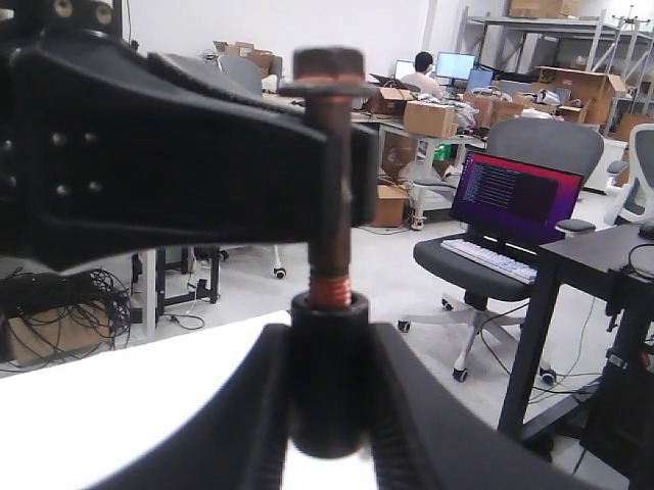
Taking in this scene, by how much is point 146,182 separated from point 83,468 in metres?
0.520

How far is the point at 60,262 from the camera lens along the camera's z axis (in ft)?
0.379

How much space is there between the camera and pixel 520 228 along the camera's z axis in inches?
75.97

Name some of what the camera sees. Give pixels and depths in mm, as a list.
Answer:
- sleeve [327,403]: 104 mm

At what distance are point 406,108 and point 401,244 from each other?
0.911 meters

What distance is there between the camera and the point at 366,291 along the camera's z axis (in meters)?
2.483

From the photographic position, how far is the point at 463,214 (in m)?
2.176

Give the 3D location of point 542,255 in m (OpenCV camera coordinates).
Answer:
(0.562, 0.089, 1.318)

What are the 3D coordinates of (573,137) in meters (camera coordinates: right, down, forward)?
(0.901, -0.308, 1.846)

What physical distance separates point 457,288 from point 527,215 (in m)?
0.809

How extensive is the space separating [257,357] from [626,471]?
73.41 inches

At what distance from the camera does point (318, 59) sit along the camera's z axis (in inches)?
3.82

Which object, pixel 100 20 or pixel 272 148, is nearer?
pixel 272 148

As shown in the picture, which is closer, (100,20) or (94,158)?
(94,158)

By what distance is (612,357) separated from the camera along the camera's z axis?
5.121 ft

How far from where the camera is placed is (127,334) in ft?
6.139

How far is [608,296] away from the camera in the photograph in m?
1.179

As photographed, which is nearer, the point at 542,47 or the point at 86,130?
the point at 86,130
